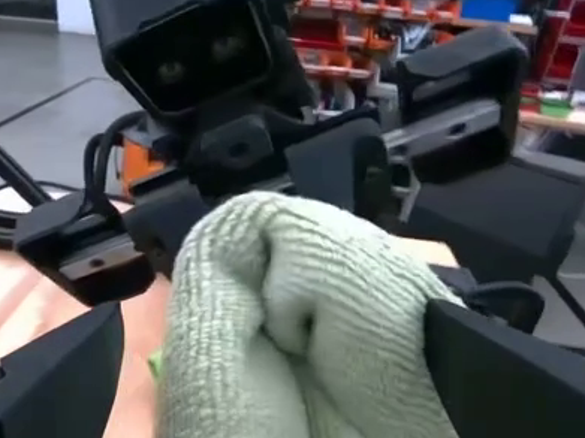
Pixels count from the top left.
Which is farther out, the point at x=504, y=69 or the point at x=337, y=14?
point at x=337, y=14
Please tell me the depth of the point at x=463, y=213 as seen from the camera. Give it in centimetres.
198.5
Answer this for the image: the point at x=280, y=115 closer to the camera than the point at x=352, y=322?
No
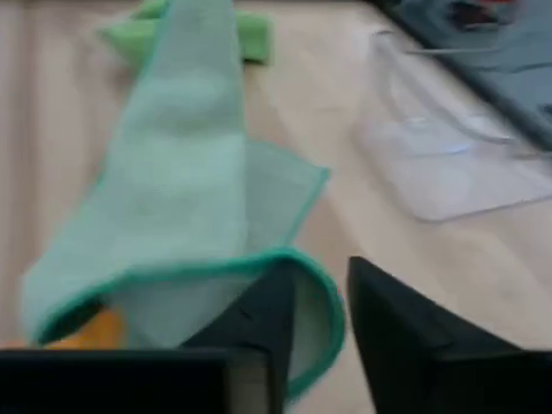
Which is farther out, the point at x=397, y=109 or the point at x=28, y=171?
point at x=397, y=109
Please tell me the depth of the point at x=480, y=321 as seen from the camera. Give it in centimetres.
28.2
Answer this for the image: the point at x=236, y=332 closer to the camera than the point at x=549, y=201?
Yes
